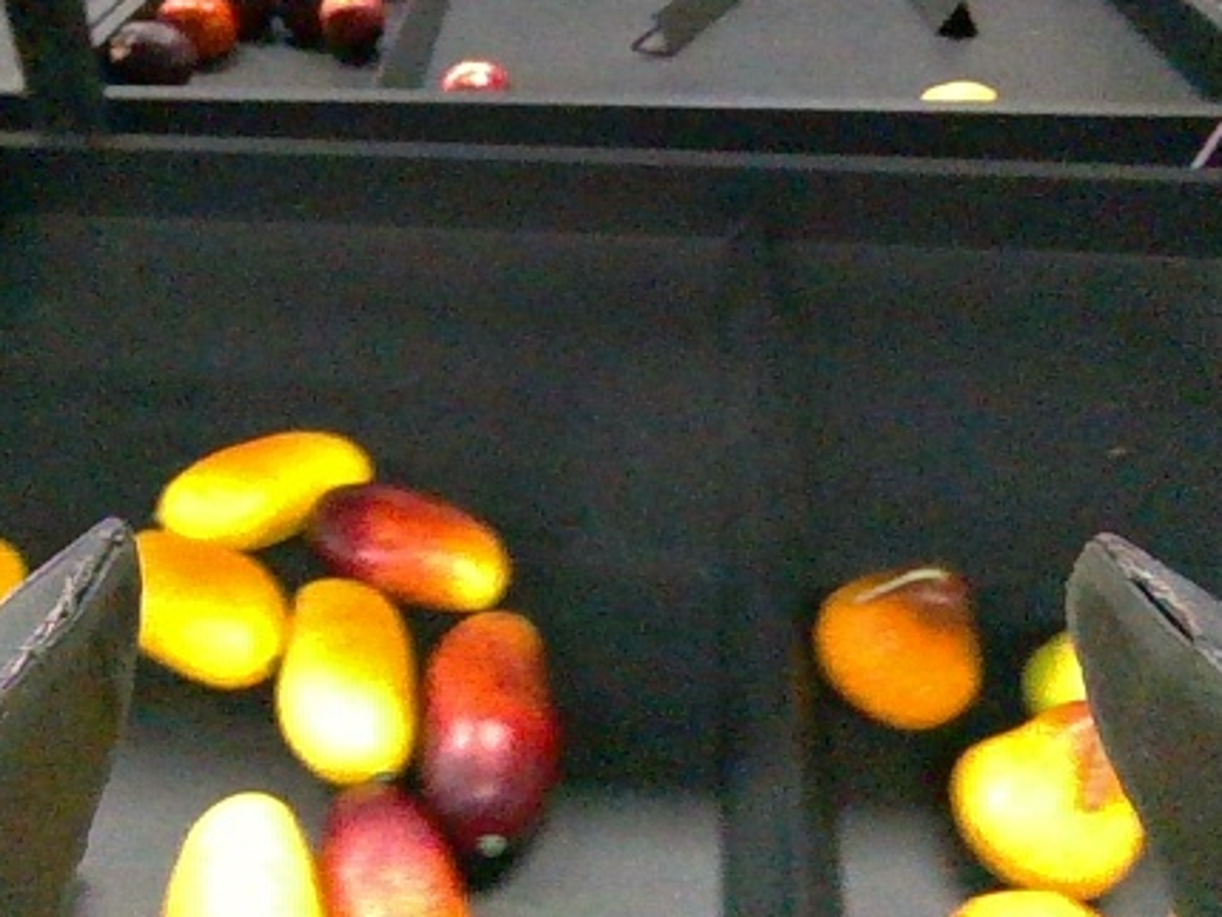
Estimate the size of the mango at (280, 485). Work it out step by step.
True size ≈ 12.3 cm
Endpoints: (162, 525), (365, 457)
Size in the image = √((365 - 162)² + (525 - 457)²) = 214 px
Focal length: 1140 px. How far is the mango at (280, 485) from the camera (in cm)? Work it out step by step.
Depth = focal length · true size / size in the image = 1140 · 12.3 / 214 = 65.5 cm
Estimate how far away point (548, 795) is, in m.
0.532
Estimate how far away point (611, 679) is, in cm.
59.0
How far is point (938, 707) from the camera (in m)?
0.532
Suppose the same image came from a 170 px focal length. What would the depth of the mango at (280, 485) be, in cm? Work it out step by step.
Depth = focal length · true size / size in the image = 170 · 12.3 / 214 = 9.8 cm
